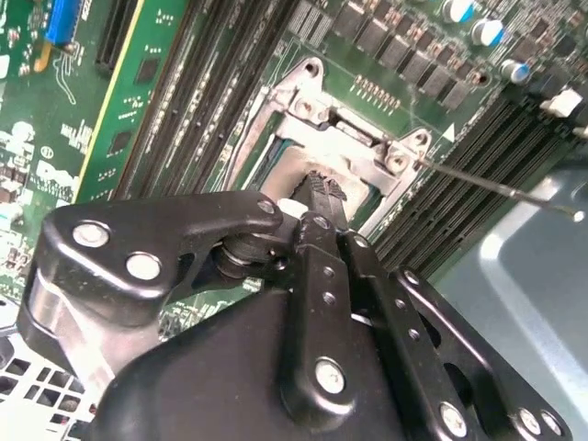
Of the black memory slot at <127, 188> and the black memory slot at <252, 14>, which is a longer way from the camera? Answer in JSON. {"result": "black memory slot at <127, 188>"}
